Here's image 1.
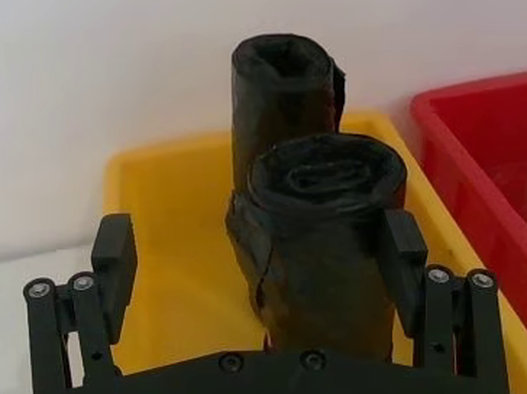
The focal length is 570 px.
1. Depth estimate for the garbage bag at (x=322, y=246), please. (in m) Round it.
From the lens, the garbage bag at (x=322, y=246) is about 0.17 m away.
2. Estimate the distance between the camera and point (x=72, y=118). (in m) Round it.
The camera is separated from point (x=72, y=118) by 0.35 m.
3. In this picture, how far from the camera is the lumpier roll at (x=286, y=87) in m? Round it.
The lumpier roll at (x=286, y=87) has a depth from the camera of 0.22 m.
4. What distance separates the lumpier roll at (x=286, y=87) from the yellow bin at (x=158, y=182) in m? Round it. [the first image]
The yellow bin at (x=158, y=182) lies at a distance from the lumpier roll at (x=286, y=87) of about 0.17 m.
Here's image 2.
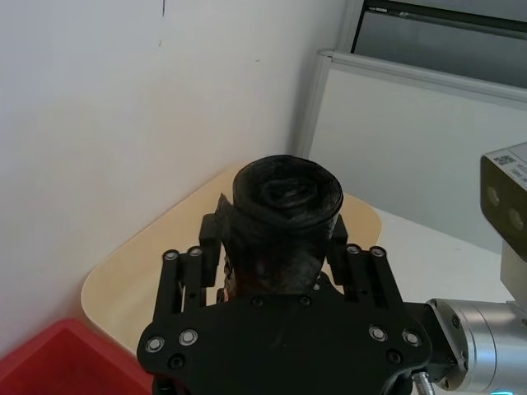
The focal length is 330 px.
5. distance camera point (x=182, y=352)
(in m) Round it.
Seen from the camera, point (x=182, y=352) lies at a depth of 0.10 m.
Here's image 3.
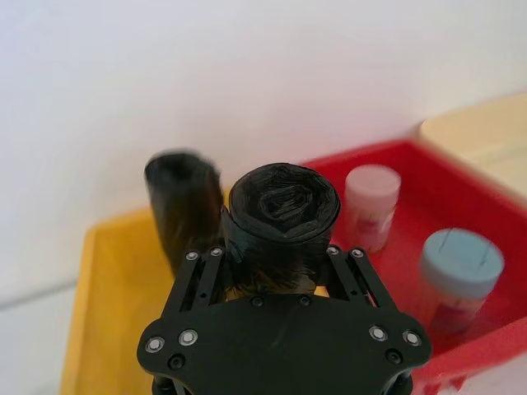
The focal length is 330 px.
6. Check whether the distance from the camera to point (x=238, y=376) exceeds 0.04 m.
yes
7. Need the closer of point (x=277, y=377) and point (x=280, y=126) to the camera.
Measured from the camera, the closer of point (x=277, y=377) and point (x=280, y=126) is point (x=277, y=377).
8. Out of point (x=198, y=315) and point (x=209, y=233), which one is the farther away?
Given point (x=198, y=315) and point (x=209, y=233), the farther one from the lens is point (x=209, y=233).
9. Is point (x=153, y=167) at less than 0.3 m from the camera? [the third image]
yes
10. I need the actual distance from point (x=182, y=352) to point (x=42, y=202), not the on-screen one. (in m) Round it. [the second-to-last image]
Point (x=42, y=202) lies at a distance from point (x=182, y=352) of about 0.22 m.
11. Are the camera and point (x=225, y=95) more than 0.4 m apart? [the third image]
no
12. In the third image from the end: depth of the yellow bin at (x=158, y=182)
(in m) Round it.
The distance from the camera to the yellow bin at (x=158, y=182) comes out to 0.36 m.
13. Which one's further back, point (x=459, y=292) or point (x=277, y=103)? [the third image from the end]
As for point (x=459, y=292) and point (x=277, y=103), the farther away is point (x=277, y=103).
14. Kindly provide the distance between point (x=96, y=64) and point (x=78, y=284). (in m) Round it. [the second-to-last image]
The actual distance between point (x=96, y=64) and point (x=78, y=284) is close to 0.21 m.
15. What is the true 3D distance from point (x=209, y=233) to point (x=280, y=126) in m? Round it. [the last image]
Going straight from point (x=209, y=233) to point (x=280, y=126) covers 0.17 m.
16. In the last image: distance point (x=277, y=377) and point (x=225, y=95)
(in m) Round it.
Taking depth into account, point (x=277, y=377) and point (x=225, y=95) are 0.27 m apart.
